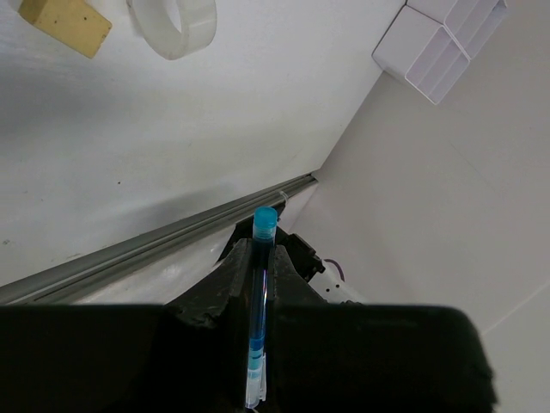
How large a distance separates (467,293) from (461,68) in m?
0.503

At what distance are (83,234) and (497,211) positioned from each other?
30.93 inches

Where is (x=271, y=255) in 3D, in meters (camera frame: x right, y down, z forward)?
(-0.001, 0.016, 0.122)

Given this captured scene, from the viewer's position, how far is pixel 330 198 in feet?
2.969

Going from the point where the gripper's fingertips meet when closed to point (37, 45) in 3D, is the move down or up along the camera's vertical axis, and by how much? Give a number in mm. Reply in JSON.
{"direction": "up", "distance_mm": 96}

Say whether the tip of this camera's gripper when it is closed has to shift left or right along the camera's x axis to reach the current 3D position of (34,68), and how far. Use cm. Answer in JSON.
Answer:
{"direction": "left", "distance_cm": 11.4}

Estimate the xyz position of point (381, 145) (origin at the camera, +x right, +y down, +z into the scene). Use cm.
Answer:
(25.6, -15.4, 81.4)

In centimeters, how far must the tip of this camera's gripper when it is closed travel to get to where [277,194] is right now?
55.5

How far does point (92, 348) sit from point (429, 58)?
68.5cm

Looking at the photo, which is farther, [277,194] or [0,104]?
[277,194]

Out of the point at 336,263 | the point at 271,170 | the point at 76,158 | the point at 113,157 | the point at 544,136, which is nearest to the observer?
the point at 76,158

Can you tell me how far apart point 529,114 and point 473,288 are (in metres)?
0.396

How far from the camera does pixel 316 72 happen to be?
449mm

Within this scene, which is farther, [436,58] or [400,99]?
[400,99]

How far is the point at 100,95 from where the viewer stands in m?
0.207

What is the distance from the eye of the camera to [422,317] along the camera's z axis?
33 millimetres

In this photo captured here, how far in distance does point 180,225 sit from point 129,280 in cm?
8.6

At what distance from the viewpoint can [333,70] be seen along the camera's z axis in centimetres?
48.9

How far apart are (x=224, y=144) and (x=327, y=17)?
18.4 cm

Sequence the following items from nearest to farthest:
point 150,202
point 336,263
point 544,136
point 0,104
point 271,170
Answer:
point 0,104, point 150,202, point 271,170, point 544,136, point 336,263

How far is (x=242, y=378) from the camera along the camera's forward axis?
88 millimetres

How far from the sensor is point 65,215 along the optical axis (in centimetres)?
24.9

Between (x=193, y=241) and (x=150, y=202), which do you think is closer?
(x=150, y=202)

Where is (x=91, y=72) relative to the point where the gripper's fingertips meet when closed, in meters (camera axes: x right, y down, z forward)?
(-0.100, -0.095, 0.043)

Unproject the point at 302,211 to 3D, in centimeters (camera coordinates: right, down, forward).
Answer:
(7.8, 0.5, 94.8)

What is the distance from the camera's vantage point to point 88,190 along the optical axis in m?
0.252

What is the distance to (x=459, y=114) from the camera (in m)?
0.724
